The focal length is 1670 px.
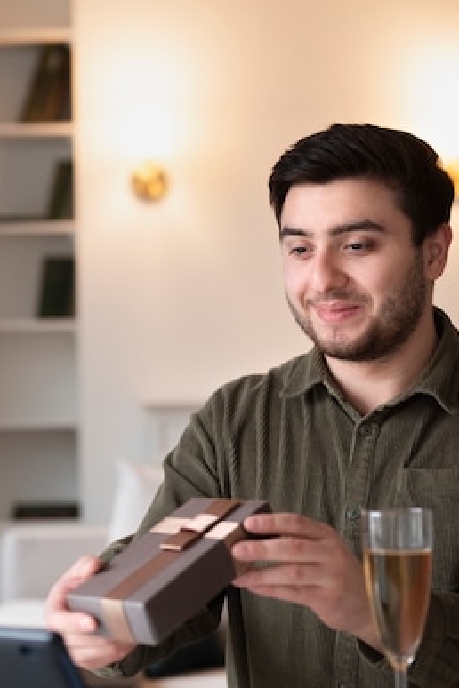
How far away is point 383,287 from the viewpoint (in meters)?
1.95

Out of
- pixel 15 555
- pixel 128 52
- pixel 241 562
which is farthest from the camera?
pixel 128 52

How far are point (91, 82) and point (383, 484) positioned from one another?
405 cm

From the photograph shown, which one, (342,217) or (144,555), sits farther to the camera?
(342,217)

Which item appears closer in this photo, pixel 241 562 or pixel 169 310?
pixel 241 562

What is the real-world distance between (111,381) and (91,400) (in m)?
0.10

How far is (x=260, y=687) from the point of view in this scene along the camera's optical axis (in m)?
1.96

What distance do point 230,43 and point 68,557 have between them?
197cm

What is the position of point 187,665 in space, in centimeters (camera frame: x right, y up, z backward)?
(-10, -75, -390)

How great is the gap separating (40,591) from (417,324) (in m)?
3.13

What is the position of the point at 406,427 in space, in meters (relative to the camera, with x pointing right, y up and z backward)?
(0.21, -0.10, -1.97)

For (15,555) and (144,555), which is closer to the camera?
(144,555)

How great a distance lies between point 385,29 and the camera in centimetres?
589

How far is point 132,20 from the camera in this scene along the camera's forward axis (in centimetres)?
581

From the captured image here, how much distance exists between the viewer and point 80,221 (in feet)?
19.0

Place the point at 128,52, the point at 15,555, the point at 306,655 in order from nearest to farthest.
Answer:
the point at 306,655
the point at 15,555
the point at 128,52

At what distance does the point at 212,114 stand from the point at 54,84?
0.58 metres

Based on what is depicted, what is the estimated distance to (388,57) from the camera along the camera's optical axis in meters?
5.90

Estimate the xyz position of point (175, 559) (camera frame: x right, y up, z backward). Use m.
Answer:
(-0.05, -0.18, -1.41)

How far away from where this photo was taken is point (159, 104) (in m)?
5.82

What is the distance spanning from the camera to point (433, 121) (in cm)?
590

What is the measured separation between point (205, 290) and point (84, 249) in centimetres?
45

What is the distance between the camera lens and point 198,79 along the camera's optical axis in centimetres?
584
